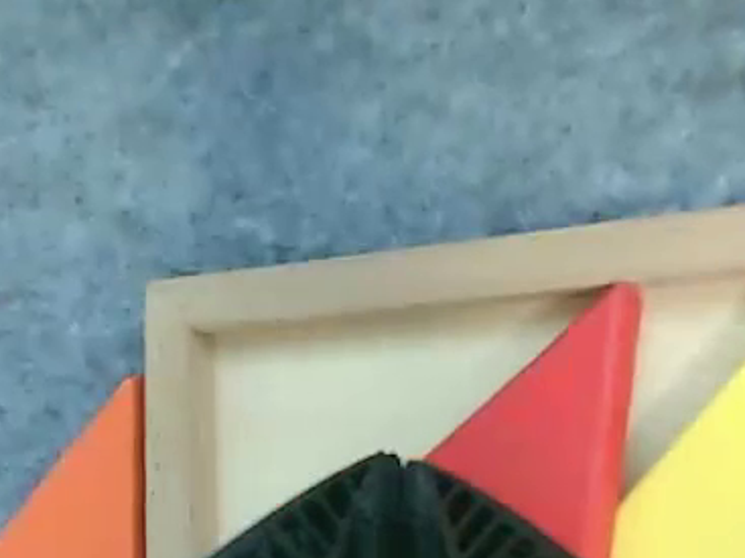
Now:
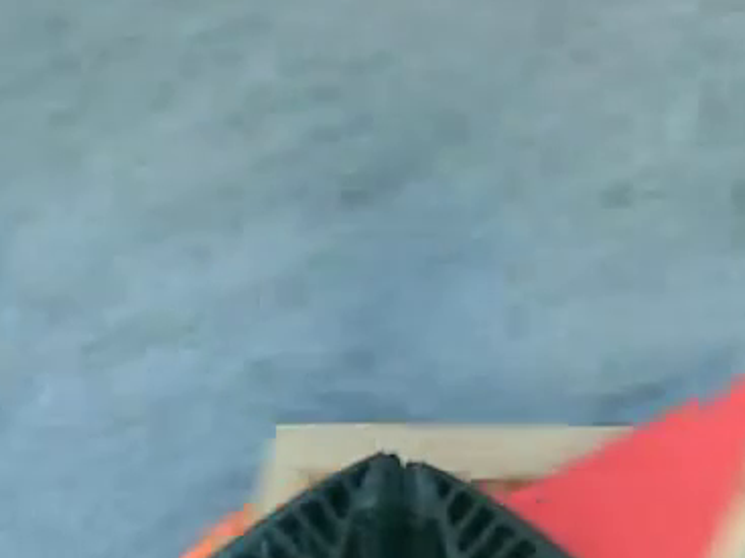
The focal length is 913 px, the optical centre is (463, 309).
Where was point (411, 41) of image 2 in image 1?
out of view
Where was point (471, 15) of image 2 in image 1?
out of view
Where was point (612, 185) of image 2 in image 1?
out of view
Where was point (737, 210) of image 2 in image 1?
out of view
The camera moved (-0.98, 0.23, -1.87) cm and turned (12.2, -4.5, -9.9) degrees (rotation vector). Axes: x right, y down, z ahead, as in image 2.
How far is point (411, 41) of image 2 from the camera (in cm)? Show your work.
Match in image 1: out of view, so can't triangulate
Depth by eye ≈ 22.3 cm
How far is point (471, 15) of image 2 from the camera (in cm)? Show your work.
Match in image 1: out of view, so can't triangulate
Depth by eye ≈ 22.0 cm
